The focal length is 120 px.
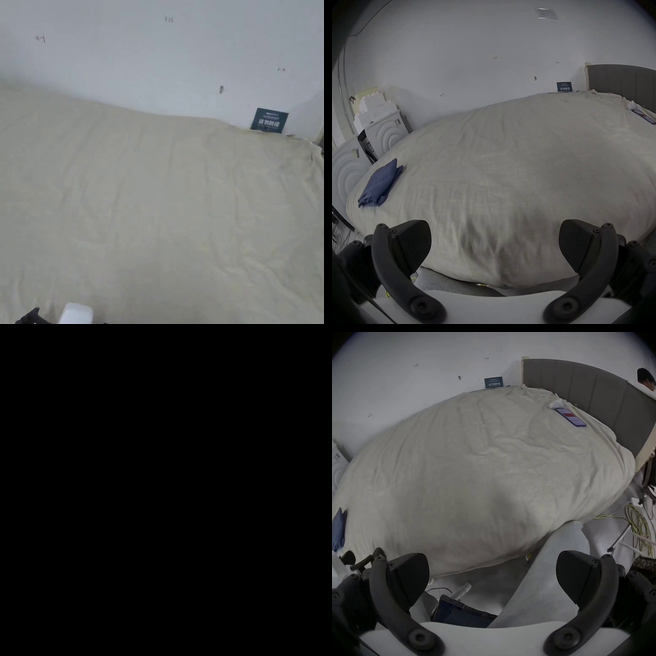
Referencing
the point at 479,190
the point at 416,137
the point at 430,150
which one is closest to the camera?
the point at 479,190

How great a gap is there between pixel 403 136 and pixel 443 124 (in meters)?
0.788

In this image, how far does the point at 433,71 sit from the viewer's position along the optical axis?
36.59 inches

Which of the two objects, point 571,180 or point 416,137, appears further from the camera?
point 416,137

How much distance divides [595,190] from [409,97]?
1.740 meters

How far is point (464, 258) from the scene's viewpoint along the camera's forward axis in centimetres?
12.2

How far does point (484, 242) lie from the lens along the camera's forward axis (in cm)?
13.5

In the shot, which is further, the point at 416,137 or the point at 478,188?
the point at 416,137

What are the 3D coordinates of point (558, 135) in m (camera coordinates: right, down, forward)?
(0.175, -0.070, 0.290)

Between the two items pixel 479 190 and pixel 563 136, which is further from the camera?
pixel 563 136

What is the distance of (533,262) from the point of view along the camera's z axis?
10.0 cm

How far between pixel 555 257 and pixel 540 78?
4.297 ft

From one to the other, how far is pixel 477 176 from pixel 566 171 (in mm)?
172

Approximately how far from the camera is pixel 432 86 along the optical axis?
1.032 metres

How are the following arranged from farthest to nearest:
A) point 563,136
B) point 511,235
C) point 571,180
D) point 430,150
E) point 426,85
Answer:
point 426,85
point 430,150
point 563,136
point 571,180
point 511,235

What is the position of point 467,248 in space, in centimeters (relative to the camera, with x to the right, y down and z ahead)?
(-3.6, 11.7, 13.2)

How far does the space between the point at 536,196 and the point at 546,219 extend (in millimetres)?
40

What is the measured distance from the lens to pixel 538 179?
0.195 m

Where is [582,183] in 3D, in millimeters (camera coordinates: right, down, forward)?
(145, 36, 160)

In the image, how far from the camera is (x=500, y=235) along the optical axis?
0.449 feet

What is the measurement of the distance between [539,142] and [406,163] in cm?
48.4

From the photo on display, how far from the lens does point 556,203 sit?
0.150 metres

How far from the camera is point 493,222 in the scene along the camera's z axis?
15.4cm
